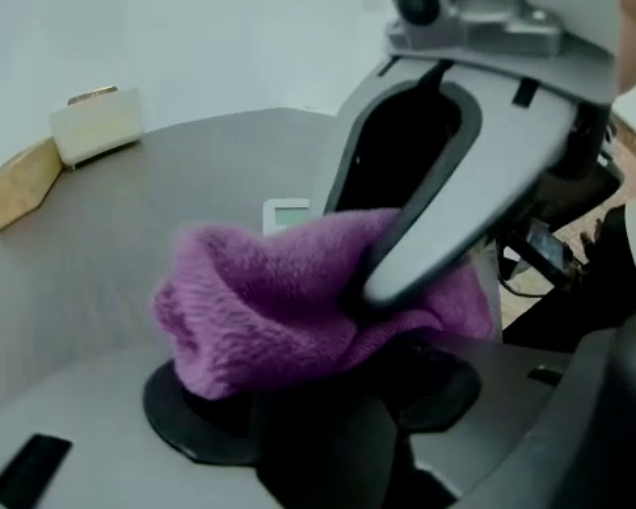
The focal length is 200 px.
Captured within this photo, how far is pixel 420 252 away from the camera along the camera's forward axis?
6.8cm

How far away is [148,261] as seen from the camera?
0.129m

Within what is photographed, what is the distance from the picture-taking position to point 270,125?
1.500ft

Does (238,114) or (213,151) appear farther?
(238,114)

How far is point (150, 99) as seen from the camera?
13.27 inches

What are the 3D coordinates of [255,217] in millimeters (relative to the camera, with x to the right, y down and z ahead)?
(-61, -35, 182)

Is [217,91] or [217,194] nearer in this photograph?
[217,194]

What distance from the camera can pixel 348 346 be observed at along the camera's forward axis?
6.8 centimetres

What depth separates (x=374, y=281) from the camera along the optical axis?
0.263 feet

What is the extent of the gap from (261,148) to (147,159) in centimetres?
21.4

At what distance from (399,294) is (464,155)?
0.192 feet

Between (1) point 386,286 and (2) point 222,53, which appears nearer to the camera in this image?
(1) point 386,286

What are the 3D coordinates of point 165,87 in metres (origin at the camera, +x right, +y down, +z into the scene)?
(-0.435, -0.460, 0.350)

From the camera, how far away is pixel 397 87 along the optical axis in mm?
81

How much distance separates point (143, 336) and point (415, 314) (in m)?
0.145

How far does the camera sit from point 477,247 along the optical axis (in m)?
0.063

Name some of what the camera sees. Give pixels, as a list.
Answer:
- cloth (279,305)

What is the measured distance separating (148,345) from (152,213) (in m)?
0.144
